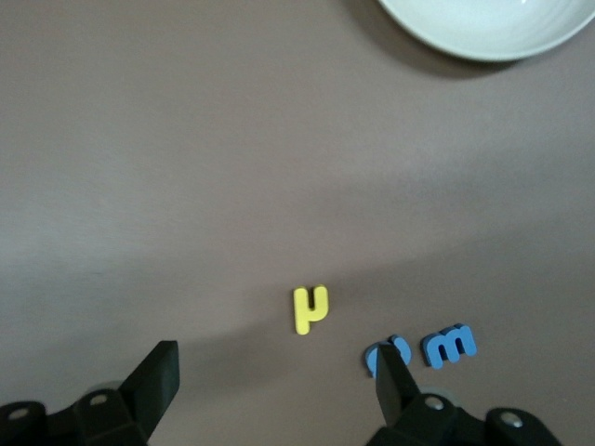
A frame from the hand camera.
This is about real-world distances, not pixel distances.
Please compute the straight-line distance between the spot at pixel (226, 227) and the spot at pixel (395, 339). 0.149 meters
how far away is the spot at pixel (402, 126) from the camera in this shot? 0.266 meters
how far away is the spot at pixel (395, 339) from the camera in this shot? 0.266 meters
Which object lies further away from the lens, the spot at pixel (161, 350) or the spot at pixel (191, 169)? the spot at pixel (191, 169)
